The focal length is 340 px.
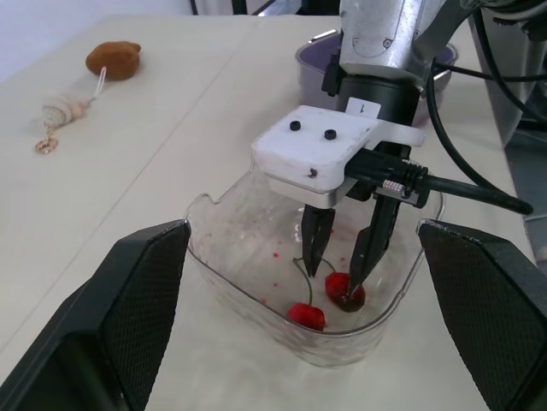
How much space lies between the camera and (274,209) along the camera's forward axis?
1.041ft

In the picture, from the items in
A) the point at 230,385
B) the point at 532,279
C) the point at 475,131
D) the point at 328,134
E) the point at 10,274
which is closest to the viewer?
the point at 532,279

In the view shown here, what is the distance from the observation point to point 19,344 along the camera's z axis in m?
0.248

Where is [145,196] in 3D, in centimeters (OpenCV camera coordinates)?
(-13.4, -0.9, 34.9)

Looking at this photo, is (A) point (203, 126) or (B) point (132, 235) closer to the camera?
(B) point (132, 235)

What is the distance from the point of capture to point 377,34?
16.9 centimetres

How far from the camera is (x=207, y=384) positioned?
221 mm

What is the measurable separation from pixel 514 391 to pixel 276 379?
0.593 ft

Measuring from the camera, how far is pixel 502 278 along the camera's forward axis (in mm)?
65

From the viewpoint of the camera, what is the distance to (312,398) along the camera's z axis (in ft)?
0.695

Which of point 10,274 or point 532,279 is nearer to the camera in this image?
point 532,279

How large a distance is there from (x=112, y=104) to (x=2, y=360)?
0.362 metres

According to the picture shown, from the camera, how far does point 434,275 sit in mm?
93

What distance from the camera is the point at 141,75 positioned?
546mm

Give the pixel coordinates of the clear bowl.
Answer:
(213, 249)

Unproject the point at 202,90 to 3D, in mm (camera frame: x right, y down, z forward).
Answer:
(-107, -169, 493)

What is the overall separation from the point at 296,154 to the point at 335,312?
14.8cm
